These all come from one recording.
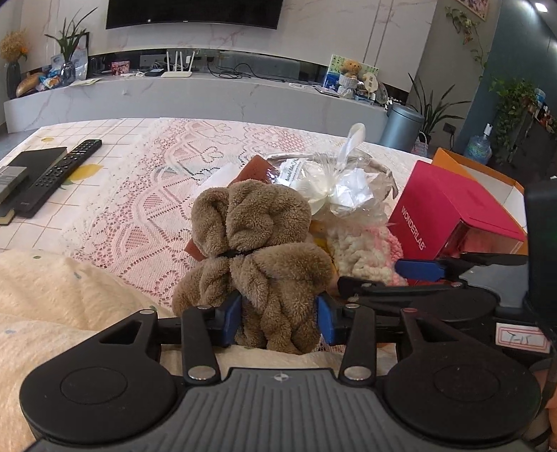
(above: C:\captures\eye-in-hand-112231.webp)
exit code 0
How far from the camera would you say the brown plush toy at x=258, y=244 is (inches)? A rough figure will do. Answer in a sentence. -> I'd say 5 inches.
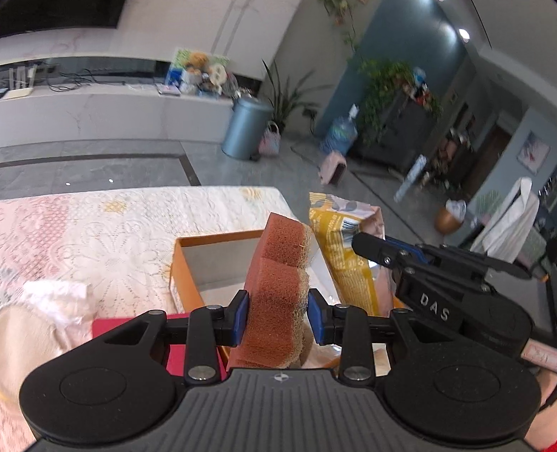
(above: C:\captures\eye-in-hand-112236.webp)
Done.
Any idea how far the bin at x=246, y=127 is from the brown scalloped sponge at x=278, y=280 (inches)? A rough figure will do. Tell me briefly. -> Close to 61 inches.
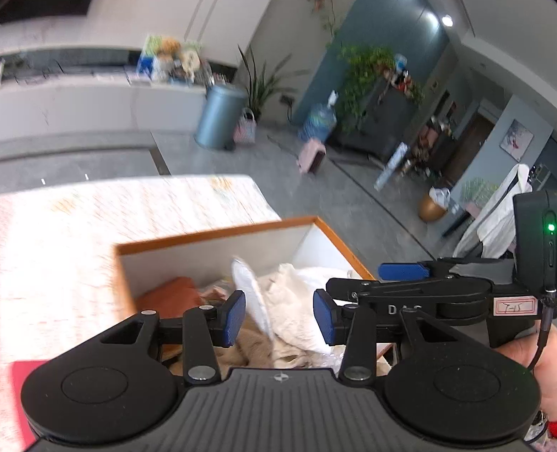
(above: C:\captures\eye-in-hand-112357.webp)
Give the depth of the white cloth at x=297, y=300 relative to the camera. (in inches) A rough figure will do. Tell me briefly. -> Depth: 13 inches.
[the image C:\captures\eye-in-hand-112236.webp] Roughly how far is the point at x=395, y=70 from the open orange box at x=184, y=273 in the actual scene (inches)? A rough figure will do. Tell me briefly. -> Roughly 106 inches.
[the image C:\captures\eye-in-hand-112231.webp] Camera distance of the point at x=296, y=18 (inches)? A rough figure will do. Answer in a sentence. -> It's roughly 54 inches from the lens.
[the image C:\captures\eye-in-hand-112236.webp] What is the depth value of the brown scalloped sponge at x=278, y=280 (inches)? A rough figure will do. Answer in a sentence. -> The camera is 5 inches from the brown scalloped sponge at x=278, y=280.
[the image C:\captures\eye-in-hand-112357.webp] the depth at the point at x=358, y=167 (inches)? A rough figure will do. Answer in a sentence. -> It's roughly 99 inches from the lens.
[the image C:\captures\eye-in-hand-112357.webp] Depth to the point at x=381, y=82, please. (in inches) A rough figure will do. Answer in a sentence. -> It's 84 inches away.
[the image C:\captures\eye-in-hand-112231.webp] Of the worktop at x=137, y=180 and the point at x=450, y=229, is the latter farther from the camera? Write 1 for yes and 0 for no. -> 0
